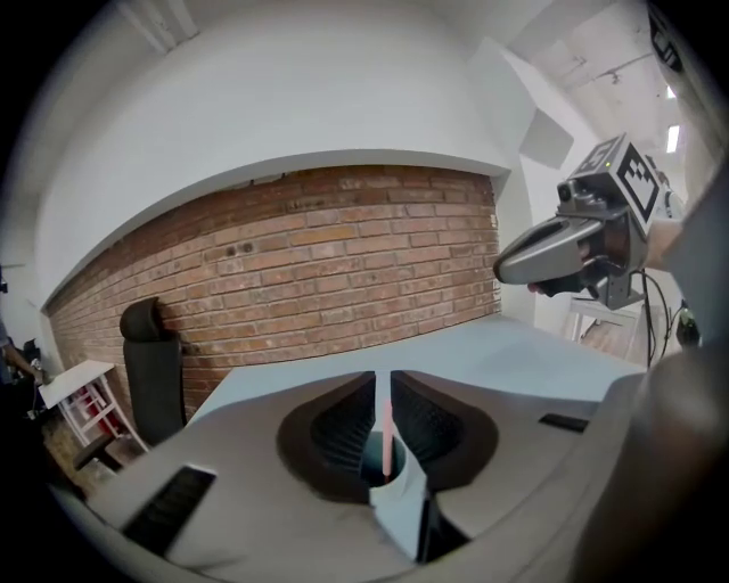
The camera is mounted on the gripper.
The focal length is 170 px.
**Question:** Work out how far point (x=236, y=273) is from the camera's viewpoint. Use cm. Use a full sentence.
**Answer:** From the lens, point (x=236, y=273) is about 52.5 cm away.

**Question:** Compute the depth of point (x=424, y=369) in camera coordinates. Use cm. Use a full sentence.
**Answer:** Looking through the camera, point (x=424, y=369) is about 48.0 cm away.

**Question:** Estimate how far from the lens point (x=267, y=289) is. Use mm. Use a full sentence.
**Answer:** The distance between the lens and point (x=267, y=289) is 554 mm.

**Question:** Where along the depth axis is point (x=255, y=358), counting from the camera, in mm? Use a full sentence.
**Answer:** Relative to the camera, point (x=255, y=358) sits at a depth of 574 mm.

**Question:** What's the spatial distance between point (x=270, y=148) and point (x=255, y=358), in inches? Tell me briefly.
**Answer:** Straight-line distance, point (x=270, y=148) to point (x=255, y=358): 28.5 in.

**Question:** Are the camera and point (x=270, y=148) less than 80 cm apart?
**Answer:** Yes.

